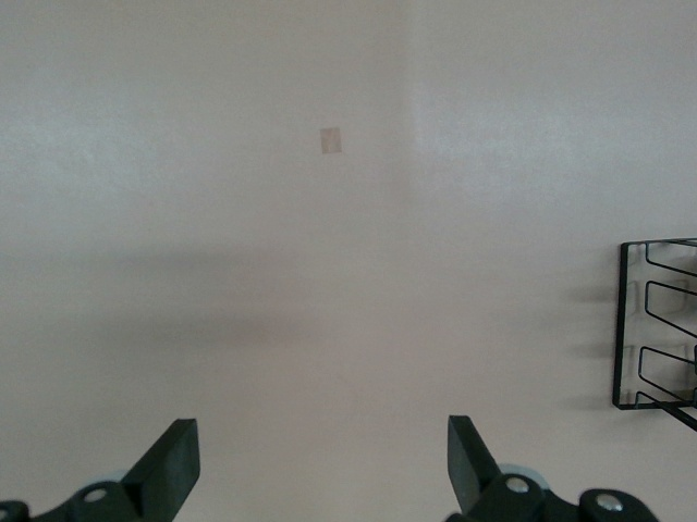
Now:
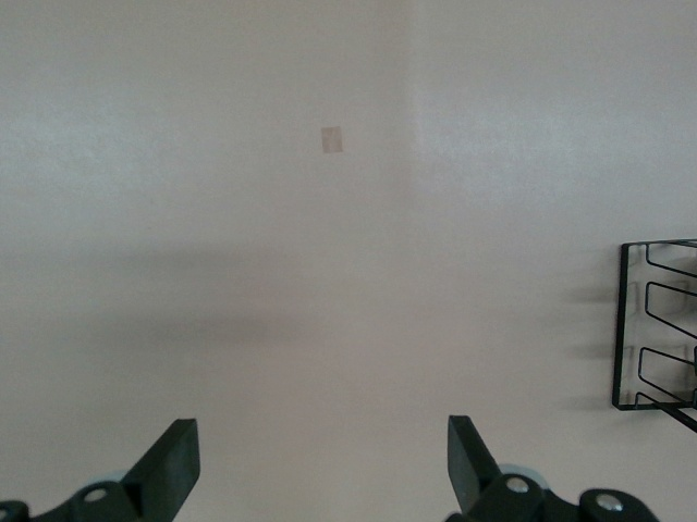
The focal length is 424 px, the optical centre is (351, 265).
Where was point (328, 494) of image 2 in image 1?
[328, 494]
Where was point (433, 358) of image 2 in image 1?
[433, 358]
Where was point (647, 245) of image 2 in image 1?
[646, 244]
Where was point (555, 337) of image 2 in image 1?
[555, 337]
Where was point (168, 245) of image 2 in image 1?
[167, 246]
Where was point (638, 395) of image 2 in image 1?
[639, 394]
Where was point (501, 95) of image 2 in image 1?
[500, 94]
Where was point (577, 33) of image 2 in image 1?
[576, 32]
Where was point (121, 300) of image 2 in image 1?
[121, 302]
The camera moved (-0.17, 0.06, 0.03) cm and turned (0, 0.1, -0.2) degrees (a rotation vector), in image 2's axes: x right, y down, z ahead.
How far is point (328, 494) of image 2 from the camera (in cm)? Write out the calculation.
Match in image 1: (328, 494)
Lens distortion: small
Corrected for the turn = (328, 494) rotated by (0, -0.1, 0.2) degrees = (326, 494)
Disparity in x = 326 - 328 = -2 px, too small to triangulate
Depth by eye ≈ 58.6 cm
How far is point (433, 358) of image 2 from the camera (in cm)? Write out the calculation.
Match in image 1: (433, 358)
Lens distortion: small
Corrected for the turn = (433, 358) rotated by (0, -0.1, 0.2) degrees = (432, 358)
Disparity in x = 432 - 433 = -1 px, too small to triangulate
Depth by eye ≈ 55.5 cm
